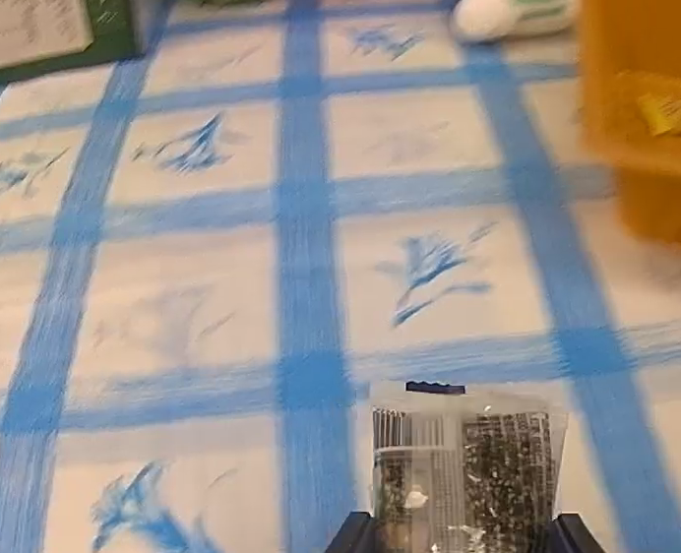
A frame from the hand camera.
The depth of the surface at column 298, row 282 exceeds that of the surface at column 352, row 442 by 60 millimetres.
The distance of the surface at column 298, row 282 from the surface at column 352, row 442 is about 87 millimetres.
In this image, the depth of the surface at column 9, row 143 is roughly 437 millimetres.
